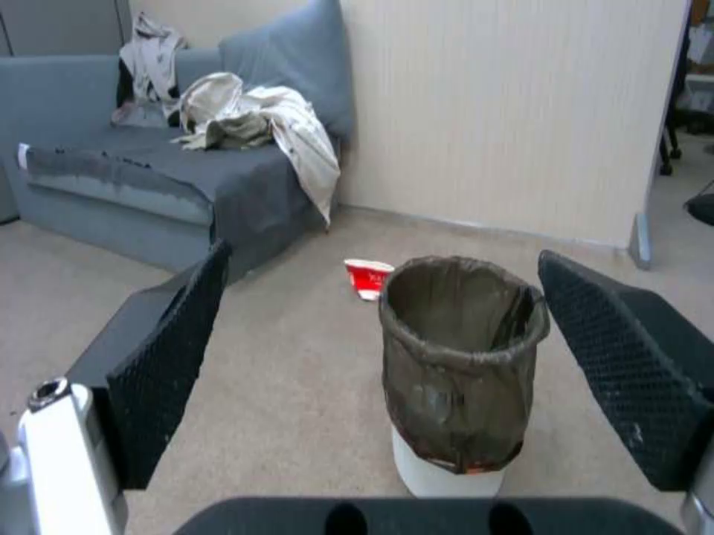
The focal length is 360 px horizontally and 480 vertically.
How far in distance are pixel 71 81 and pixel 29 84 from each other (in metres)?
0.160

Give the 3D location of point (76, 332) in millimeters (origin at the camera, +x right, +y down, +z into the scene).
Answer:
(-785, 132, 1004)

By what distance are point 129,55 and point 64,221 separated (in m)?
0.753

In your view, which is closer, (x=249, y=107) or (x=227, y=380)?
(x=227, y=380)

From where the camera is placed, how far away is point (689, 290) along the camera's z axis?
42.61 inches

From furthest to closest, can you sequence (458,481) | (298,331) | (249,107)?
(249,107)
(298,331)
(458,481)

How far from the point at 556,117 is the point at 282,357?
3.691 ft

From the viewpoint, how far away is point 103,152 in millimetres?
1270

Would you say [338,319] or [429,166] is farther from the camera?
[429,166]

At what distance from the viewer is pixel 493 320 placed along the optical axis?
638 millimetres

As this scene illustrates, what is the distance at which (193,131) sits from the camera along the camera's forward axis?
1613 mm

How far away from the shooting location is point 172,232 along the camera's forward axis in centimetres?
117.0

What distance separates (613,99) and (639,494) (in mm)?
1011

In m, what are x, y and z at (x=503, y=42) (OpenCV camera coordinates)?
(0.516, -0.605, 1.292)

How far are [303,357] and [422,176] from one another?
89.1 centimetres

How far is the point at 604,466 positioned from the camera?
628 millimetres

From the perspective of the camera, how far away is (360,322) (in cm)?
101.0

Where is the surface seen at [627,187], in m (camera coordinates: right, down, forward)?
(0.931, -0.212, 1.257)

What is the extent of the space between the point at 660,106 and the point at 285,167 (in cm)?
124.0

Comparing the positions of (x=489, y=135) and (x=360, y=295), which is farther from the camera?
(x=489, y=135)

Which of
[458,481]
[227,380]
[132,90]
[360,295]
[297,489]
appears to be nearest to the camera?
[458,481]

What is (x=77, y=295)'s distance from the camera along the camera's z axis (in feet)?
3.827

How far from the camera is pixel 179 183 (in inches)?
42.02
